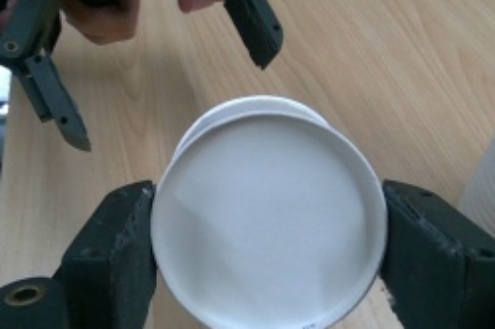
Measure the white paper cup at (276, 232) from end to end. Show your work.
Physical span ≈ 4.9 cm
Opposite edges: (178, 148), (357, 302)
Span in pixels = √((357 - 178)² + (302 - 148)²) = 236 px
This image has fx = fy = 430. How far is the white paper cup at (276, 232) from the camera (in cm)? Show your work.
Distance from the camera = focal length · physical span / span in pixels = 430 · 4.9 / 236 = 8.9 cm
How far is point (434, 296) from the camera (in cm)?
7.5
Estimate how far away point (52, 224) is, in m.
0.262
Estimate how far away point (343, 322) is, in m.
0.205
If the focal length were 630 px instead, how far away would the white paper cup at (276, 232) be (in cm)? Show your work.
Distance from the camera = focal length · physical span / span in pixels = 630 · 4.9 / 236 = 13.1 cm
